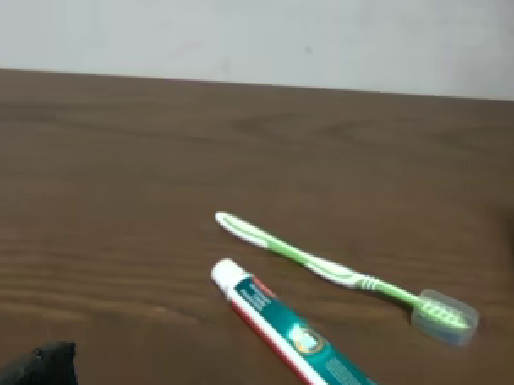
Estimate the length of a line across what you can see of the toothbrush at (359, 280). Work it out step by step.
True span ≈ 18.9 cm
Edges: (214, 216), (473, 331)
Span in pixels = √((473 - 214)² + (331 - 216)²) = 283 px
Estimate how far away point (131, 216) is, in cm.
39.4
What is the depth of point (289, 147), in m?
0.498
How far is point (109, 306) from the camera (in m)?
0.322
